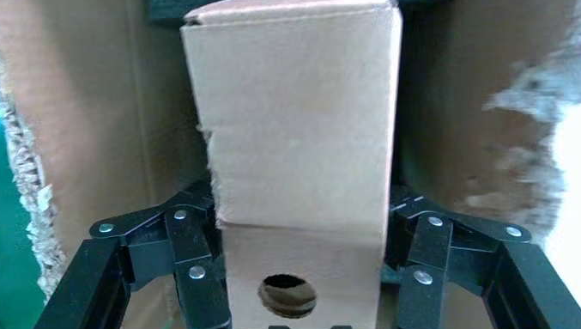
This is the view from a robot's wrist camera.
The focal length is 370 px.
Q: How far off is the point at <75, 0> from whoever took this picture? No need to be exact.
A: 25 cm
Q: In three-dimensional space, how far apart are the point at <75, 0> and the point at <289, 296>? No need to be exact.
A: 24 cm
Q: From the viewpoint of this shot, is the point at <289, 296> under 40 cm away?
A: yes
